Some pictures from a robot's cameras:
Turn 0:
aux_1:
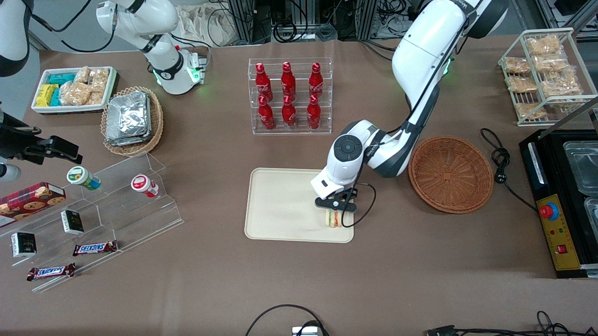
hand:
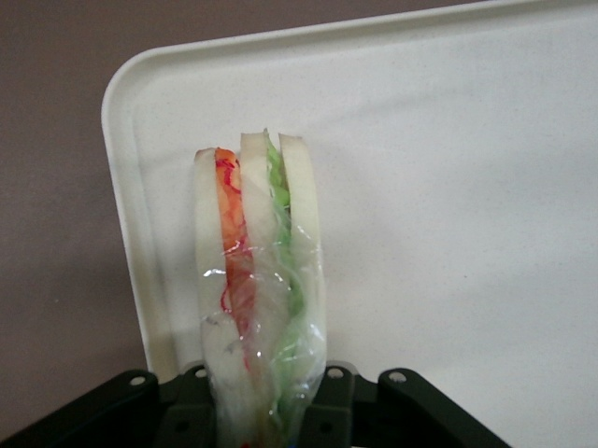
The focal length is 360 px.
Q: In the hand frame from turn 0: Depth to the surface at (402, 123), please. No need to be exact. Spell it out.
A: nineteen centimetres
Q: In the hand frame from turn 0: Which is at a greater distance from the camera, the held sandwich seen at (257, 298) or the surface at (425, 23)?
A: the surface at (425, 23)
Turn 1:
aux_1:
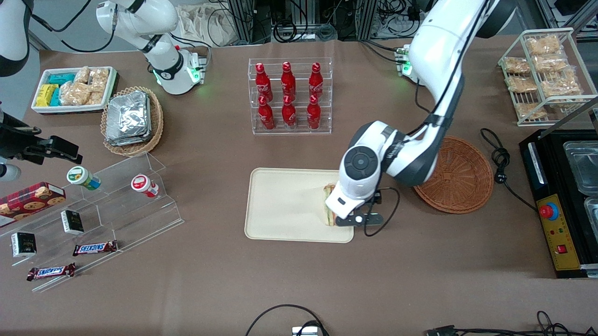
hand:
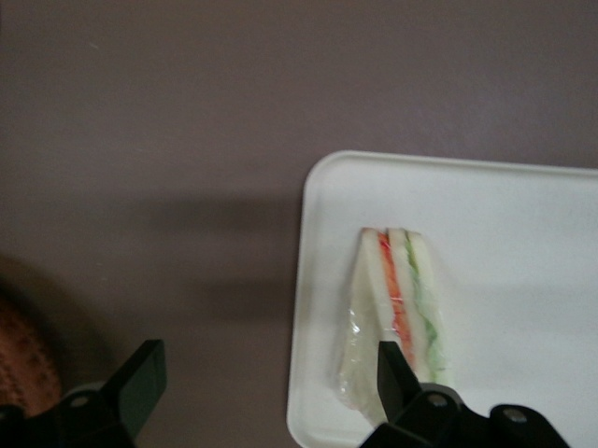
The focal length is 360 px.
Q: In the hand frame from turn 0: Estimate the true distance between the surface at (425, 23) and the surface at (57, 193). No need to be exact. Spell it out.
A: twenty-one centimetres
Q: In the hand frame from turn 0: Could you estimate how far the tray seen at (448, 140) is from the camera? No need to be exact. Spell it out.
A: nineteen centimetres
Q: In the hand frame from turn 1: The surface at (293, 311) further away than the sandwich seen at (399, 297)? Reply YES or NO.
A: YES
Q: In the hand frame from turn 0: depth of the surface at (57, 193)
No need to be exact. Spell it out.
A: nineteen centimetres
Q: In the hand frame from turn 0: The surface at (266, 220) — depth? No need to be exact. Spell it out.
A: twelve centimetres
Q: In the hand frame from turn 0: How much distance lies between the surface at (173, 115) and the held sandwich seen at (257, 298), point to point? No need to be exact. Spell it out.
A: twelve centimetres
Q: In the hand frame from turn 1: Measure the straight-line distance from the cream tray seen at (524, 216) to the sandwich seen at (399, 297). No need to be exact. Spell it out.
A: twelve centimetres
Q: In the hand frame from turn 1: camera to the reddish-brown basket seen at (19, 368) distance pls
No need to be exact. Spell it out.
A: twenty-eight centimetres
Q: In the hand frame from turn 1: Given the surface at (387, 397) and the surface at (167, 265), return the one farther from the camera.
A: the surface at (167, 265)
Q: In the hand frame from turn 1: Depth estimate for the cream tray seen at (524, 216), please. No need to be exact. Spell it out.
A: twenty-eight centimetres
